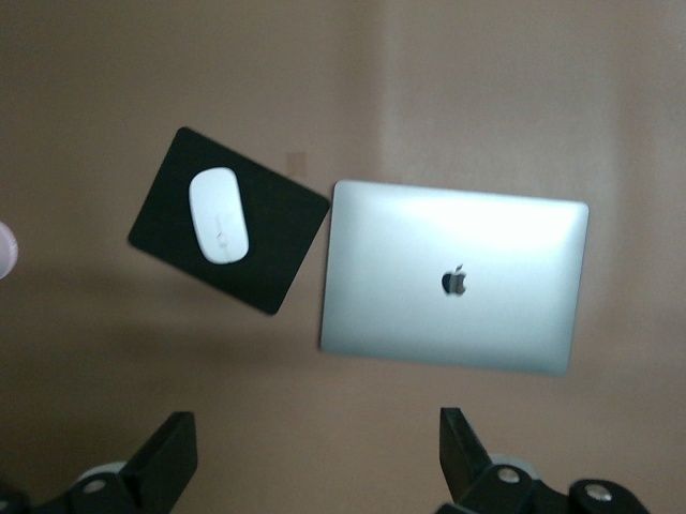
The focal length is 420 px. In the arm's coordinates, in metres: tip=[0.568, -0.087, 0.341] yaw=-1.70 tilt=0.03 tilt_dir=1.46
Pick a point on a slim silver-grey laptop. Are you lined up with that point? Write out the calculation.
Slim silver-grey laptop: pixel (444, 275)
Where the gripper would land: (347, 288)
Error right in the image ~ 0.115 m
Error up in the image ~ 0.013 m
Image right, in the arm's axes = (cos(yaw), sin(yaw)) = (cos(-1.70), sin(-1.70)) = (-0.129, -0.992)
Image up, in the arm's axes = (-sin(yaw), cos(yaw)) = (0.992, -0.129)
Move = error right * image right + error up * image up = 0.115 * (-0.129, -0.992) + 0.013 * (0.992, -0.129) = (-0.002, -0.116) m
Goal = tip + move = (0.568, -0.087) + (-0.002, -0.116) = (0.566, -0.203) m
Length of the move = sqrt((-0.002)**2 + (-0.116)**2) = 0.116 m
Lined up (within 0.02 m)? 0.116 >= 0.02, so no
